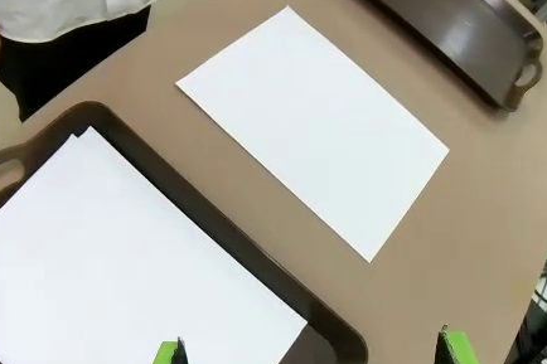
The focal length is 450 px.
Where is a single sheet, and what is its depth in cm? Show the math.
Position in the image: (314, 131)
Opposite edges: (232, 44), (410, 206)
Apparent span = √((410 - 232)² + (206 - 44)²) = 241 px
True span ≈ 29.6 cm
Distance from the camera = focal length · true span / apparent span = 450 · 29.6 / 241 = 55.3 cm
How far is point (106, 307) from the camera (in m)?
0.387
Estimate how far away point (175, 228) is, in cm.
43.4
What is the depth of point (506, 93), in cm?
67.5
